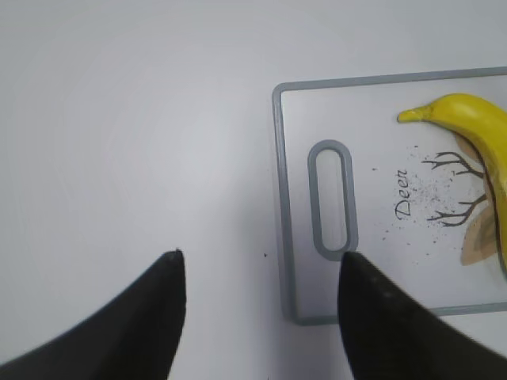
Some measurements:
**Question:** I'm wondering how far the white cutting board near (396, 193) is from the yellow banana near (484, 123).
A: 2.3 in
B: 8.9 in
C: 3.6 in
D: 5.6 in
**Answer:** C

